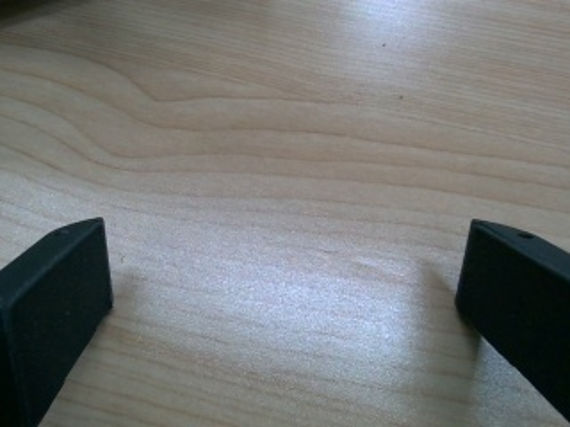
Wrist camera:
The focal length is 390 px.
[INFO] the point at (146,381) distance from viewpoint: 4.5 inches.
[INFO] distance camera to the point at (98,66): 6.7 inches.
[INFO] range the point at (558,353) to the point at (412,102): 4.7 inches.
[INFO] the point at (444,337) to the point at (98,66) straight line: 7.0 inches.
